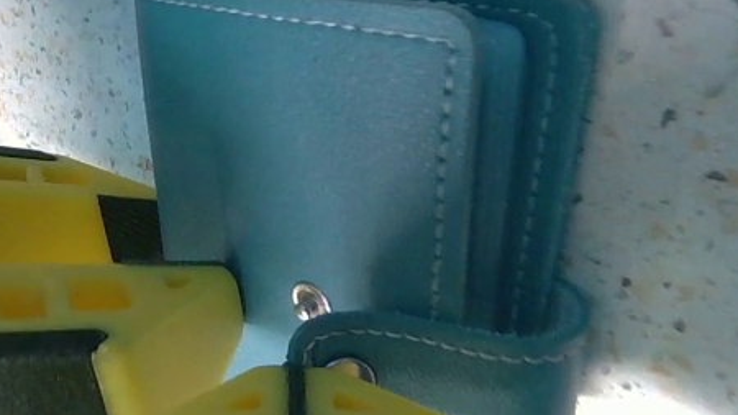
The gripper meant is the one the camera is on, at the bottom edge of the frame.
With respect to the gripper tips, the lateral displacement of the card holder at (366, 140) is 0.9 cm right.
The gripper's remaining advance to be level with the card holder is 1.7 cm.
